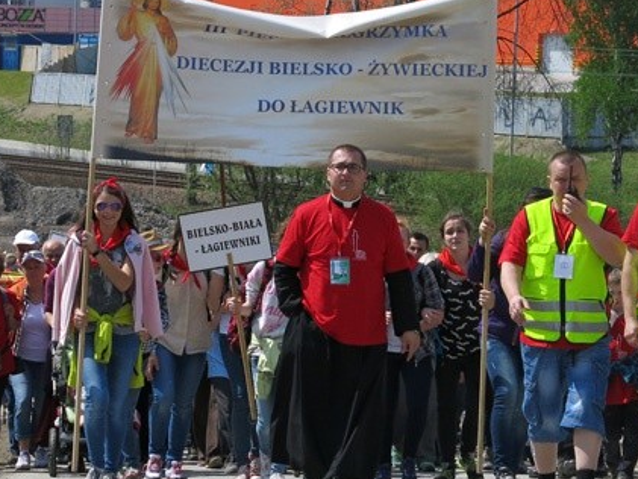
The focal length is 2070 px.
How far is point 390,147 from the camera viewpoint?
13.8 metres

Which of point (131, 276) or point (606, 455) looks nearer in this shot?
point (131, 276)

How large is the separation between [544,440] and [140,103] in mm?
3719

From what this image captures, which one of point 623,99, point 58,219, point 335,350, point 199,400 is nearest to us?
point 335,350

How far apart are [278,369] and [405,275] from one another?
0.91 meters

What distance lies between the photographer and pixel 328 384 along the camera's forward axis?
11723 mm

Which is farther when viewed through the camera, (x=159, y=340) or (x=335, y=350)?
(x=159, y=340)

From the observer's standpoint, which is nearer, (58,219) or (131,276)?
(131,276)

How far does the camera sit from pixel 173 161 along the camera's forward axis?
1390cm

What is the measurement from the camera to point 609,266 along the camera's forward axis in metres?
11.8

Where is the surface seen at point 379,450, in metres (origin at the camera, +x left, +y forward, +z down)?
(-0.34, 11.65, 1.19)

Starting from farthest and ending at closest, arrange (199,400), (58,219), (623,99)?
(623,99) > (58,219) > (199,400)

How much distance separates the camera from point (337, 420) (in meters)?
11.8

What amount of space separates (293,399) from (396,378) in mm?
2346

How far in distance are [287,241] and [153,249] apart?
122 inches

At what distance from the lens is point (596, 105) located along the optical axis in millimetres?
68306

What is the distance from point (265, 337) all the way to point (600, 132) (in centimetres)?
6101

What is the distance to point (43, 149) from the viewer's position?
236 ft

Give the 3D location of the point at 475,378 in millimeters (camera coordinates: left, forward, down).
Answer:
(-1106, 14641, 982)

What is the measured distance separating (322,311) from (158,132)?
2609 mm

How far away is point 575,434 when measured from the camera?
38.5ft

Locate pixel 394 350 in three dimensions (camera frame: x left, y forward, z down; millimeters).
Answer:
(-525, 14316, 771)

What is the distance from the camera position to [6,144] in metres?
78.9
